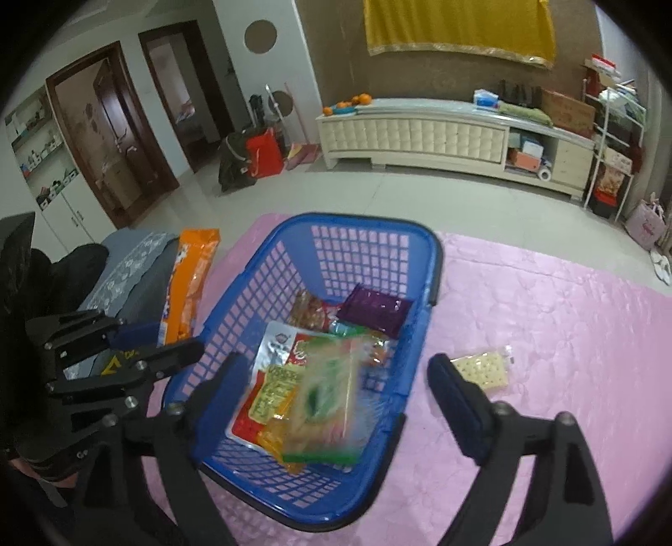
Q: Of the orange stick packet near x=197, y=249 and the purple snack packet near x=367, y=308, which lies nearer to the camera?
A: Looks like the orange stick packet.
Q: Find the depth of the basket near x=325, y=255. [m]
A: That's 0.304 m.
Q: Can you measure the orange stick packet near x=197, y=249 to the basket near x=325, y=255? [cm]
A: 17.2 cm
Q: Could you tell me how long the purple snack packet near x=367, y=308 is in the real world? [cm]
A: 6.8 cm, roughly.
